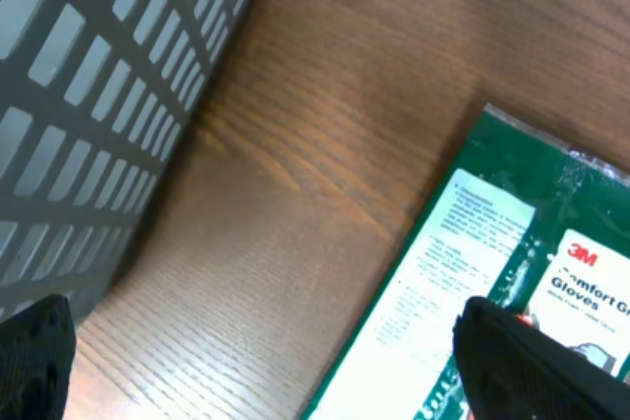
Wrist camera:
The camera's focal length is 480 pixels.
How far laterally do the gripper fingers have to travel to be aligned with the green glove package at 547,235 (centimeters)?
right 16.9
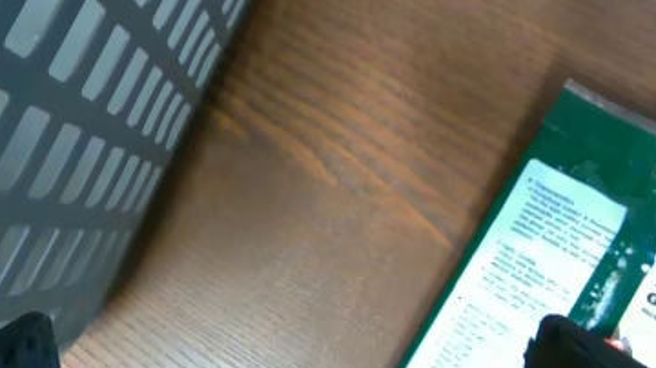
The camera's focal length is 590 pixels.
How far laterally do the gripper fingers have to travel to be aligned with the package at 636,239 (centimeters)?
right 16.8
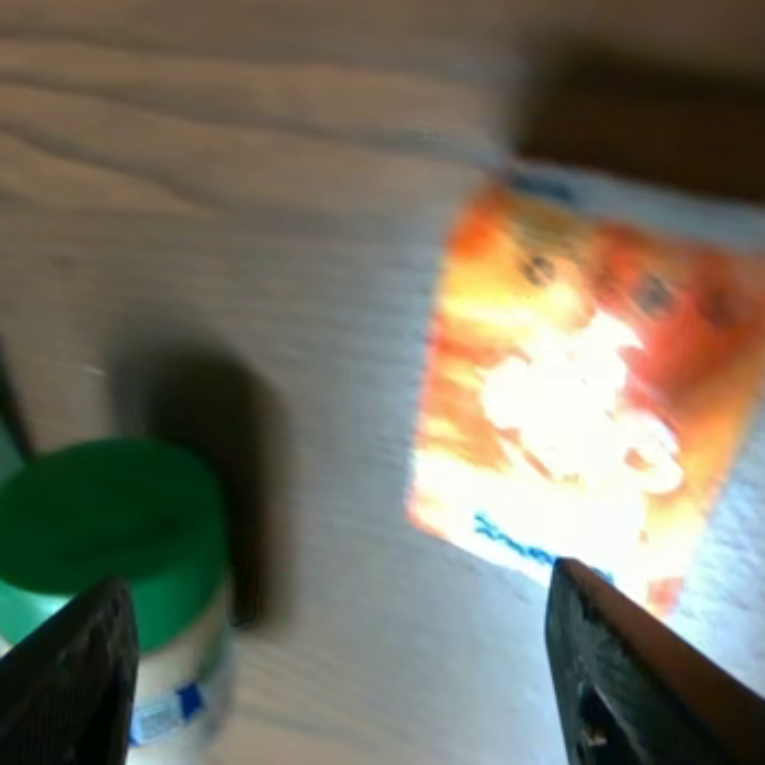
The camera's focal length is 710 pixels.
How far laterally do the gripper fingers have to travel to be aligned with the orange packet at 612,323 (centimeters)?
right 4.2
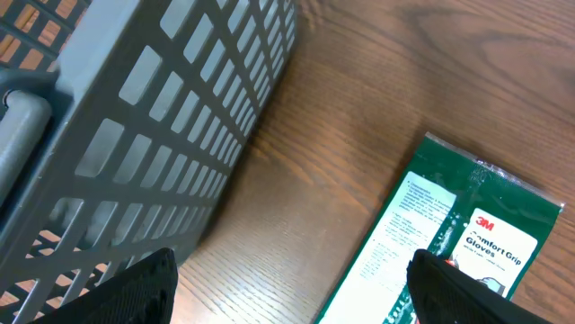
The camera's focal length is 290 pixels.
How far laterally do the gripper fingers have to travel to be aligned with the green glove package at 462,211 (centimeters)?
right 16.8
